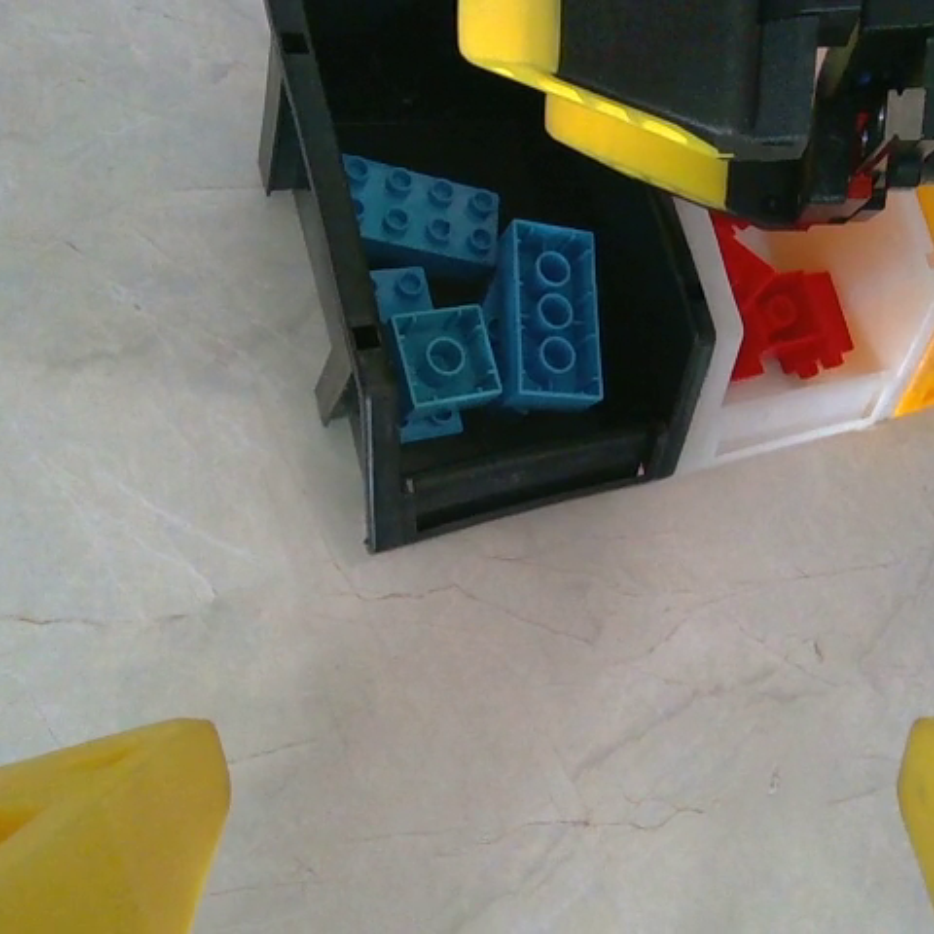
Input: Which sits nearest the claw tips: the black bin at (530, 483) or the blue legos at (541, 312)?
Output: the black bin
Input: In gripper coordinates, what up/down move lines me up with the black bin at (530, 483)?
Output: 0.049 m down
